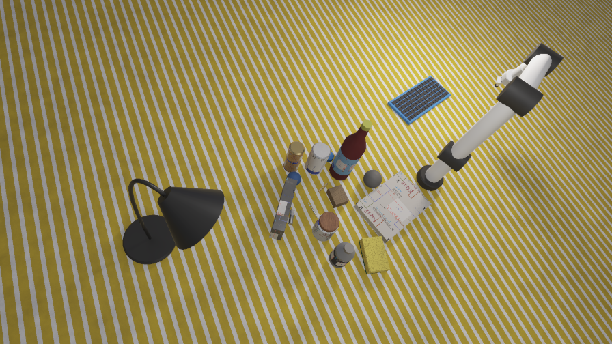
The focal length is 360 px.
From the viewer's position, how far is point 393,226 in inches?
48.36

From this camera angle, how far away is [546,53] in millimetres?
1125

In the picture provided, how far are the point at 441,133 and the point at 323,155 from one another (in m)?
0.613

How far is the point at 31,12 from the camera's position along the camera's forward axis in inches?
54.34

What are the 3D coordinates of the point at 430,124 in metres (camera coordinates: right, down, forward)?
(0.529, -0.201, 1.523)

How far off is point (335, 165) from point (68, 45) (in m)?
1.092

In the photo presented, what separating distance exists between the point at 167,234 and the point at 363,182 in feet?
2.261

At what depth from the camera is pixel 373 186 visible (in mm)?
1276

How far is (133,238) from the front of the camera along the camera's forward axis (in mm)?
1050

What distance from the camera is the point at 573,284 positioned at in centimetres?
129.5

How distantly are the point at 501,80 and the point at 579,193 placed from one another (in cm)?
62.4

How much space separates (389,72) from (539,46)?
612 mm

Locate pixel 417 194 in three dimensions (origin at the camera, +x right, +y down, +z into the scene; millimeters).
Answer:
(408, 81, 1311)

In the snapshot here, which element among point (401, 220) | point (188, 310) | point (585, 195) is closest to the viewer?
point (188, 310)

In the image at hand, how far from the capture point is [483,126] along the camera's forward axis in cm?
105.3

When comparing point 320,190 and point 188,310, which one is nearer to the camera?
point 188,310

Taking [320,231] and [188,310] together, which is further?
[320,231]

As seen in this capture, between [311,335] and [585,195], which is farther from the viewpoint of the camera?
[585,195]

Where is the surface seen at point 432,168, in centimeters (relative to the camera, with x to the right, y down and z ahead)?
(45.9, -1.4, 130.6)

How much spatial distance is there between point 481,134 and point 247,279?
2.707 ft

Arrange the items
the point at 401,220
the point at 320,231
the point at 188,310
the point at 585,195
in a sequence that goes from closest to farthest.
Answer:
the point at 188,310
the point at 320,231
the point at 401,220
the point at 585,195

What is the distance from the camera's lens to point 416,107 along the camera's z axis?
1529 millimetres

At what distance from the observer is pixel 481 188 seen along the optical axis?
141.8 centimetres
